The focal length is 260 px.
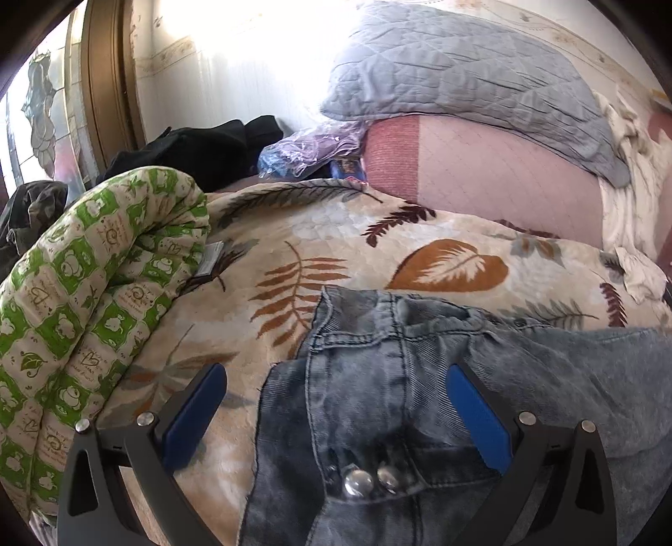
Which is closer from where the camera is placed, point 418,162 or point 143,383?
point 143,383

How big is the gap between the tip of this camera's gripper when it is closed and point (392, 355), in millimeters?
45

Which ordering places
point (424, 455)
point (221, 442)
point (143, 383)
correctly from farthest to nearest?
point (143, 383)
point (221, 442)
point (424, 455)

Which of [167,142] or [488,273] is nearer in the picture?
[488,273]

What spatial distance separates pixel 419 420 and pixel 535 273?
29.0 cm

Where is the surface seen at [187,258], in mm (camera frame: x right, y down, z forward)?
(-183, -39, 280)

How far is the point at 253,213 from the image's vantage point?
14.52 inches

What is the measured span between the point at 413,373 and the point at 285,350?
114 millimetres

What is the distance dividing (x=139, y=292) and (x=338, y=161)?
1.311 ft

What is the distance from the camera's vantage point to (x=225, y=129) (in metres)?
0.48

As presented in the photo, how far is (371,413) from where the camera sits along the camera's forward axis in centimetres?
13.7

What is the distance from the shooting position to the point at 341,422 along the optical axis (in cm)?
13.7

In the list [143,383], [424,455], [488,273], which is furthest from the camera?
[488,273]

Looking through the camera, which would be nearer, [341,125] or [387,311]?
[387,311]

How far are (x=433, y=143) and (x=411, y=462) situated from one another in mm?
447

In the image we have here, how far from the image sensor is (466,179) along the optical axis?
0.37 metres

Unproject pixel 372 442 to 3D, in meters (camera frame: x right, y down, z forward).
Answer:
(0.022, 0.089, 0.129)

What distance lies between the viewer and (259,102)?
0.61 meters

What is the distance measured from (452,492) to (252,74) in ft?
3.10

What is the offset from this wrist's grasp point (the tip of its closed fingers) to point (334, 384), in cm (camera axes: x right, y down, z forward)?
(0.0, 2.5, 2.5)

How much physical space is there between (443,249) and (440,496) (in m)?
0.29

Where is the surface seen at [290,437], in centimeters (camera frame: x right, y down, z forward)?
(-2.9, 9.7, 14.7)

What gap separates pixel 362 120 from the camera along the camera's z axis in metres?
0.40

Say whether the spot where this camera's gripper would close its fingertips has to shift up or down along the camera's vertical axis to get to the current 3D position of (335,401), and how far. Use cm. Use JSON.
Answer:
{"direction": "down", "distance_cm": 3.3}

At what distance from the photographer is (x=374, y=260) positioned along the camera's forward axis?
314mm

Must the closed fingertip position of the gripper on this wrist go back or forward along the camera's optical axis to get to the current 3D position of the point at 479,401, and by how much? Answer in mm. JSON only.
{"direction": "back", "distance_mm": 54}

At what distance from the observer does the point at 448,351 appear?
14.2 centimetres
